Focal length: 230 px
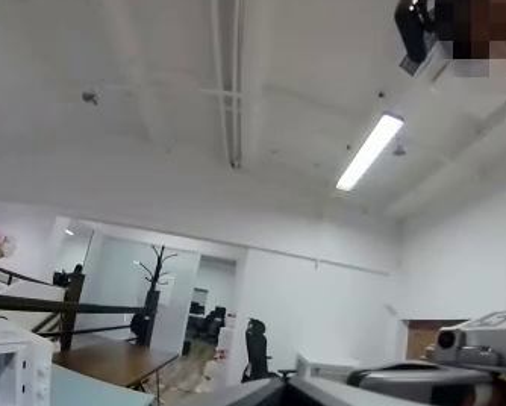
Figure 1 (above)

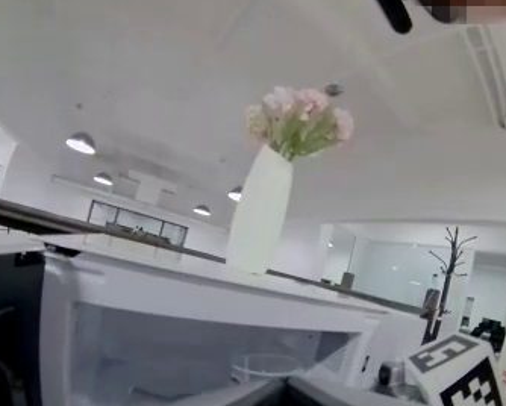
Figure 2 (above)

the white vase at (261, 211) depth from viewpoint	0.32 meters
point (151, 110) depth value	4.42 meters
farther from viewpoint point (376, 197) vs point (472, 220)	point (376, 197)
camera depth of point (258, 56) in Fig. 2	2.95 meters
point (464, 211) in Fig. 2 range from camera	2.10 meters
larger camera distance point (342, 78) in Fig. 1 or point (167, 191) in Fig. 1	point (167, 191) in Fig. 1
